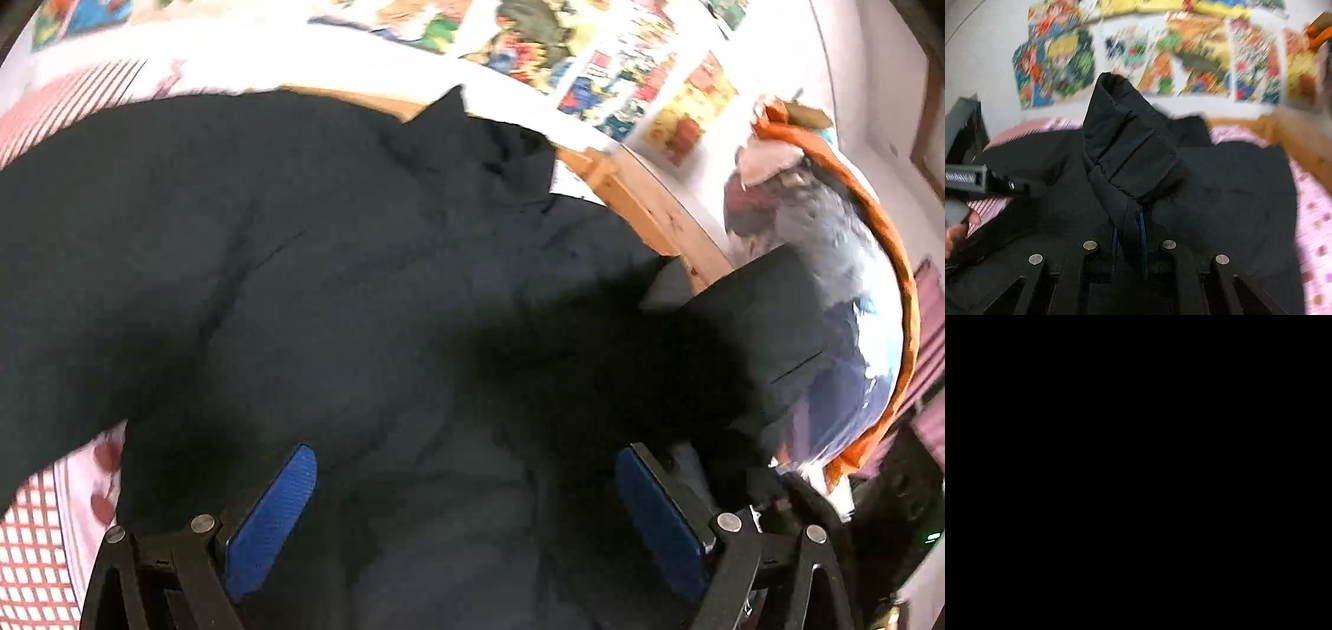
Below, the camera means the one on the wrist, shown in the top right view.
[request] How far does the surface at <1162, 104> lie from the point of view of this shot (centimeters)? Digits only.
[reply] 73.9
[request] How far does the surface at <1169, 55> lie from the point of view of this shot (centimeters)? Digits only.
[reply] 64.0
[request] How far does the surface at <989, 85> lie from the point of view of this shot (centimeters)? Digits only.
[reply] 78.5
[request] How far does the surface at <1236, 126> lie from the point of view of this shot (centimeters)? Digits only.
[reply] 55.2
[request] How far does the surface at <1064, 53> lie from the point of view of this shot (centimeters)? Digits only.
[reply] 67.5
